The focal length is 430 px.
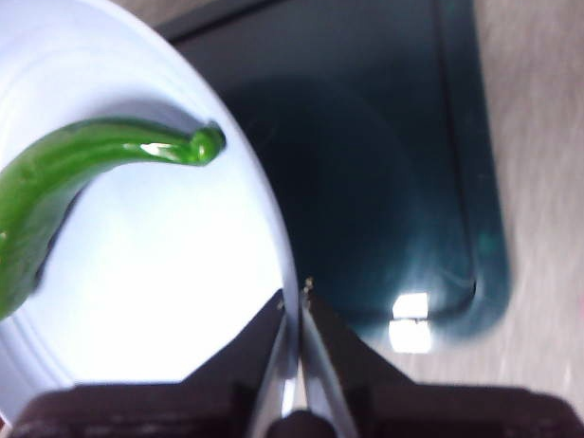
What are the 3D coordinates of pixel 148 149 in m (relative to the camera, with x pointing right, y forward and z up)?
(-0.049, 0.145, 0.024)

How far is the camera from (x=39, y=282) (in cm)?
20.3

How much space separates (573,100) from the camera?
5.99 inches

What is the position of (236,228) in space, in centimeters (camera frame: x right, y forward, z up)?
(-1.9, 15.0, -0.3)

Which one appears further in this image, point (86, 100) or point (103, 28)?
point (86, 100)

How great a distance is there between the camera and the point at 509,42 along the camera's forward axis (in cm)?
15.9

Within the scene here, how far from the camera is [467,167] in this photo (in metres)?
0.17

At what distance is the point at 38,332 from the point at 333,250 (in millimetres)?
146

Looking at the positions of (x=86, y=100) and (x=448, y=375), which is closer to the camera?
(x=86, y=100)

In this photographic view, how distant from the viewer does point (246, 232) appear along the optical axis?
0.485 ft

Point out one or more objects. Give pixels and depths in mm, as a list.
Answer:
- long glossy green pepper [50,205]: 175 mm
- dark tray [382,181]: 183 mm
- light-blue plate [193,277]: 167 mm

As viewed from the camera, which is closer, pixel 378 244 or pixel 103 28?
pixel 103 28

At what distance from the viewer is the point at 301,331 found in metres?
0.12

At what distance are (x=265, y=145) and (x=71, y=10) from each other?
9.5 cm

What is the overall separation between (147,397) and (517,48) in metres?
0.17

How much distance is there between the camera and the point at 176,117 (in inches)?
5.79

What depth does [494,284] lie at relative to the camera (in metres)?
0.17

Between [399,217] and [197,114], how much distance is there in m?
0.09
